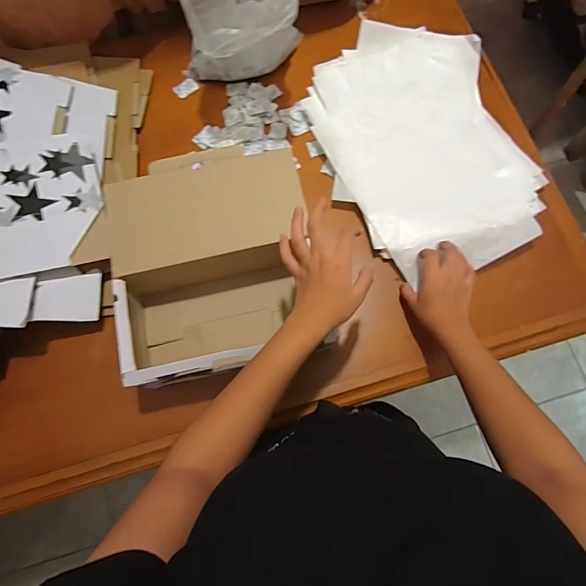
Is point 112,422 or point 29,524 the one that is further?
point 29,524

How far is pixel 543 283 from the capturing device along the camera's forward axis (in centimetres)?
60.5

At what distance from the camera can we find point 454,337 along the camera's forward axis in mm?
493

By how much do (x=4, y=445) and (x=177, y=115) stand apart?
61.7 cm

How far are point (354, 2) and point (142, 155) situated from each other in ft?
1.701

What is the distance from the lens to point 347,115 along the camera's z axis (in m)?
0.668

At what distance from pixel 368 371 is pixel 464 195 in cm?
32.3

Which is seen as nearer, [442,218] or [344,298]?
[344,298]

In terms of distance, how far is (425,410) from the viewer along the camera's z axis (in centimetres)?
127.2

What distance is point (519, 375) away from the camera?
136.5 centimetres

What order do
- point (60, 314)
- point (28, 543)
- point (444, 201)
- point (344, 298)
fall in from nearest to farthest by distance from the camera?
1. point (344, 298)
2. point (60, 314)
3. point (444, 201)
4. point (28, 543)

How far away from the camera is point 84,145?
0.597 meters

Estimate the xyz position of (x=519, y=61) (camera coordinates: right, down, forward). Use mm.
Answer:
(1008, -1031, 1735)

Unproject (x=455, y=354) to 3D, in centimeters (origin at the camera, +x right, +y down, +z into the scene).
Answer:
(20.1, 7.6, 48.2)

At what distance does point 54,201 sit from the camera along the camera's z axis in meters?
0.567

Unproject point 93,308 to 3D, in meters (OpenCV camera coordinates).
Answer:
(-0.298, 0.023, 0.582)

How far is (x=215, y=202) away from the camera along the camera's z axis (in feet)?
1.997

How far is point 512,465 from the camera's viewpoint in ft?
1.246

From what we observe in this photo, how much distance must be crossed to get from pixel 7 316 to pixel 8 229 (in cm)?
12.4

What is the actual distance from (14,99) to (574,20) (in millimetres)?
1895

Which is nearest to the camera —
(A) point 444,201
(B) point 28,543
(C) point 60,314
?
(C) point 60,314

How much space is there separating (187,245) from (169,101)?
314 mm

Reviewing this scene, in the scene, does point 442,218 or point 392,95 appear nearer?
point 442,218
